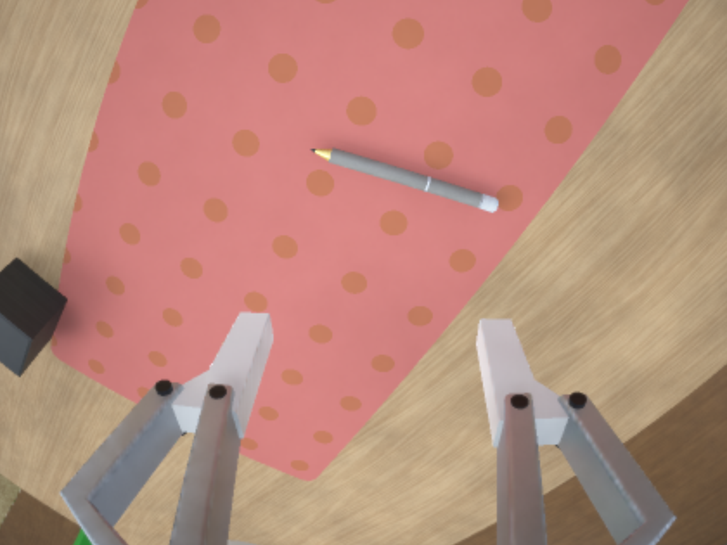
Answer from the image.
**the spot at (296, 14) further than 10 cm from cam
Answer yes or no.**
Yes

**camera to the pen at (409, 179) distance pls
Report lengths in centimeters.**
22.4 cm

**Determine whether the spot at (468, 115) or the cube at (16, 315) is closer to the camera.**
The spot at (468, 115)

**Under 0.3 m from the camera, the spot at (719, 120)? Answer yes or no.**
Yes

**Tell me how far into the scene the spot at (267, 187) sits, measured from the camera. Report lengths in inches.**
9.4 in

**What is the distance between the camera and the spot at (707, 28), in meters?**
0.177 m

